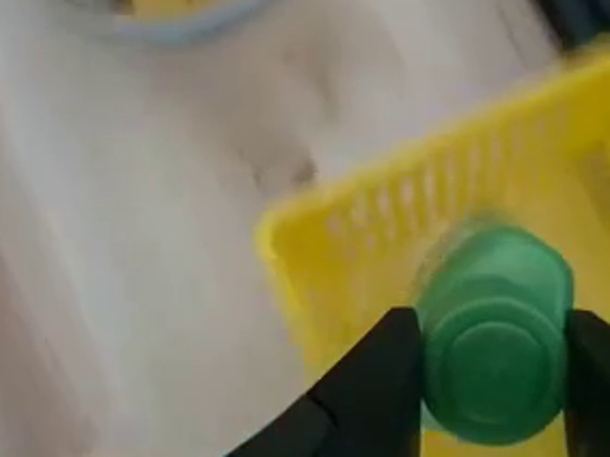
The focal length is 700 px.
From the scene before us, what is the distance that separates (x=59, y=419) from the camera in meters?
0.235

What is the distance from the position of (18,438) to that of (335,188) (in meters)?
0.134

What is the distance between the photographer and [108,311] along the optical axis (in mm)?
239

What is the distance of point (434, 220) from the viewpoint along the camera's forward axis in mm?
220

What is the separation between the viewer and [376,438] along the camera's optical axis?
66 mm

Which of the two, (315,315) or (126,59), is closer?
(315,315)

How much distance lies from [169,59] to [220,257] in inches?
2.82

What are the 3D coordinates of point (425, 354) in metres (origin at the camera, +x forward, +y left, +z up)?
(0.096, -0.017, -0.017)

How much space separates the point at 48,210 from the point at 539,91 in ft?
0.536

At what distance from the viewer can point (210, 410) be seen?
22.9 cm

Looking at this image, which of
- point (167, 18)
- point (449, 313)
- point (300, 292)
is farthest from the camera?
point (167, 18)

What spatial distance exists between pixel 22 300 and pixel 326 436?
0.651ft

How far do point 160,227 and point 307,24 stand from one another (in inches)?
3.36

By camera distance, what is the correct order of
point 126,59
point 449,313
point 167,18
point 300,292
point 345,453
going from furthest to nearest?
point 126,59 → point 167,18 → point 300,292 → point 449,313 → point 345,453

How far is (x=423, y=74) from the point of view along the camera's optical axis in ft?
0.782

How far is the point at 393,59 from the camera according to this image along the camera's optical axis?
241 millimetres

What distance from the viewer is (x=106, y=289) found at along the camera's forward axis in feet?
0.788

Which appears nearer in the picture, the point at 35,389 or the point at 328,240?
the point at 328,240

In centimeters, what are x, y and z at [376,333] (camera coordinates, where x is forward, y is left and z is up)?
(9.5, -1.0, -1.4)

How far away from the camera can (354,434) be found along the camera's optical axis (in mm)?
67

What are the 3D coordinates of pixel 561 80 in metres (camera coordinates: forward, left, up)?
(0.176, -0.068, 0.039)

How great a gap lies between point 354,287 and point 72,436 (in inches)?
3.91

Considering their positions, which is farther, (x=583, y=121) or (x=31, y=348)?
(x=31, y=348)
